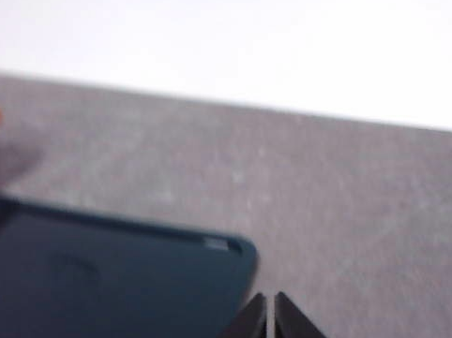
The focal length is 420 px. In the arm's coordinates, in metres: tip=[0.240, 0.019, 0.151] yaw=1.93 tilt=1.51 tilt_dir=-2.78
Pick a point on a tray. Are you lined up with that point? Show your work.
Tray: at (93, 290)
Going straight down, the gripper lands: below the picture
Error right in the picture ≈ -0.123 m
Error up in the picture ≈ 0.150 m
Picture right, in the arm's axes = (cos(yaw), sin(yaw)) = (cos(1.93), sin(1.93)) = (-0.352, 0.936)
Picture up, in the arm's axes = (-sin(yaw), cos(yaw)) = (-0.936, -0.352)
Move = error right × picture right + error up × picture up = -0.123 × (-0.352, 0.936) + 0.150 × (-0.936, -0.352) = (-0.097, -0.168) m
New position = tip + move = (0.240, 0.019) + (-0.097, -0.168) = (0.143, -0.149) m
Length of the move = √((-0.097)² + (-0.168)²) = 0.194 m
Lined up (within 0.02 m)? 0.194 ≥ 0.02, so no
